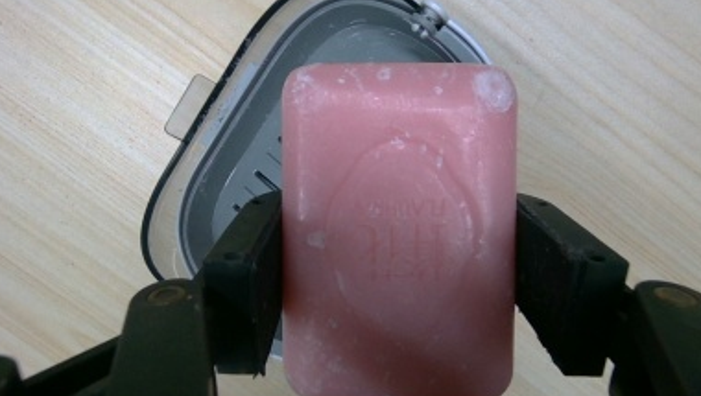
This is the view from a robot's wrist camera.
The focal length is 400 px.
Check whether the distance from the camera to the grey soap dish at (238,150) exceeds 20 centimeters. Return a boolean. false
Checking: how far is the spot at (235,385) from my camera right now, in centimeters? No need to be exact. Roughly 21 centimeters from the viewpoint.
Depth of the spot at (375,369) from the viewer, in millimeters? I'd estimate 82 millimeters.
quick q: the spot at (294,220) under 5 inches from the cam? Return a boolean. true
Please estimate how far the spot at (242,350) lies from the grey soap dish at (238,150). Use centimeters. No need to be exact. It's about 10 centimeters.
